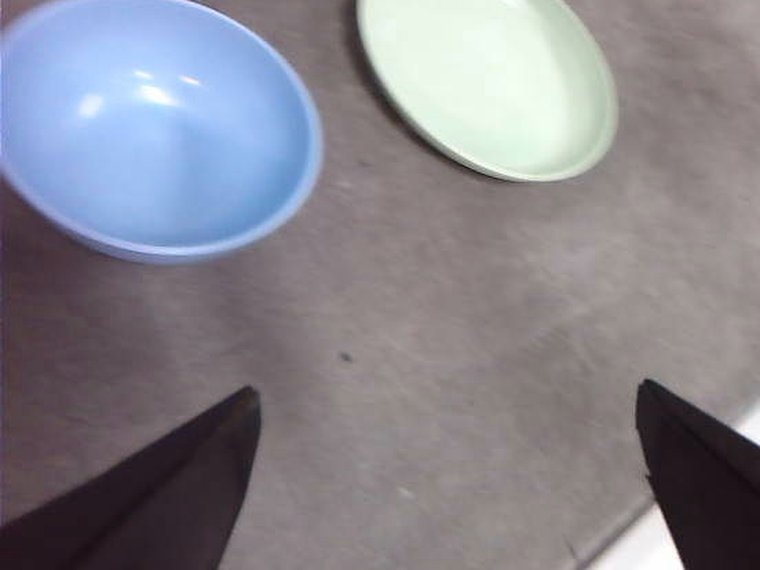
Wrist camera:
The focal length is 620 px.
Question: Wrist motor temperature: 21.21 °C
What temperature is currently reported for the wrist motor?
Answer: The wrist motor temperature is reported as 21.21 °C.

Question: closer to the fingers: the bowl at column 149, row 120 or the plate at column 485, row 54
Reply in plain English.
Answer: The bowl, it's closer.

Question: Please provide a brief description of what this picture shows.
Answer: The picture shows a blue bowl and a pale green plate on a greyish-brown surface, with two dark gripper fingers visible at the lower edges.

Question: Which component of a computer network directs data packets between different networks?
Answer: A router

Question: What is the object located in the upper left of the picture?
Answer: It is a blue bowl.

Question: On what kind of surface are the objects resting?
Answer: A mottled greyish-brown flat surface

